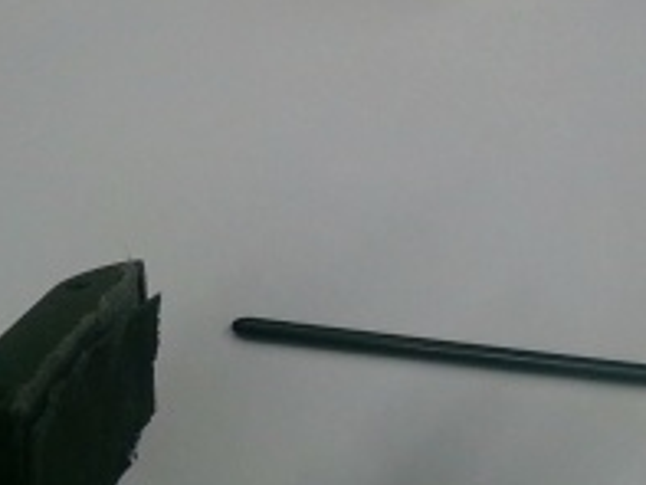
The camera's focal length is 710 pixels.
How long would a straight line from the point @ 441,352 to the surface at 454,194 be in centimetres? 5.9
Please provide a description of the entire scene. A slender, dark rod with a rounded end lies on a plain, pale grey surface and extends out of view on the right. At the lower left, a dark, angular object with a ragged edge enters the view. The remainder of the surface appears empty.
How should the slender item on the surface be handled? It should be grasped gently across its narrow width so that it does not roll or slip.
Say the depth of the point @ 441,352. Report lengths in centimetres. 19.6
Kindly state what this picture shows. The picture shows a thin, dark rod on a plain grey surface, with a dark, rough-edged object at the lower left.
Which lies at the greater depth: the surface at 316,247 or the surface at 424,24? surface at 424,24
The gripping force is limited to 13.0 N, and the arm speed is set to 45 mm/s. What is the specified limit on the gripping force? The gripping force is limited to 13.0 N.
